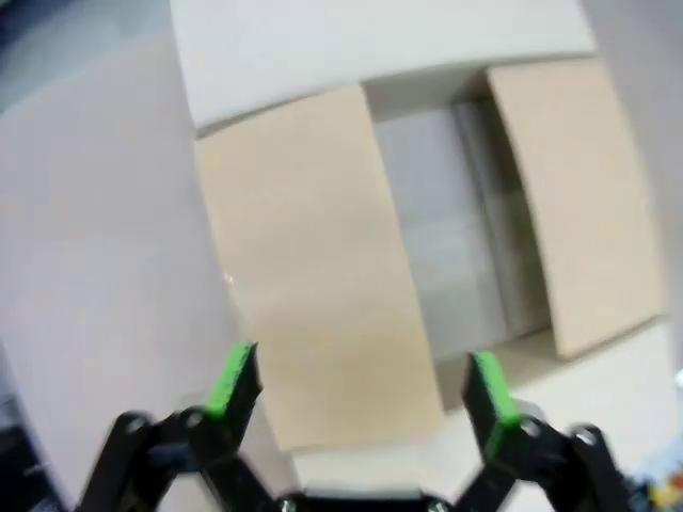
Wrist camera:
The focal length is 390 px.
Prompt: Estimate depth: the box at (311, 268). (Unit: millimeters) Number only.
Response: 253

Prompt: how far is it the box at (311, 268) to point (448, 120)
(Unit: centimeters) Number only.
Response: 21.2

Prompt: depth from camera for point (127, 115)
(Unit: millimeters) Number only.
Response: 351

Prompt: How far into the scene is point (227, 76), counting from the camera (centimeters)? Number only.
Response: 24.0

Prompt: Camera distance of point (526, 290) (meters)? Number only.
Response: 0.356

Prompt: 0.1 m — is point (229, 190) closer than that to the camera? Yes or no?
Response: No

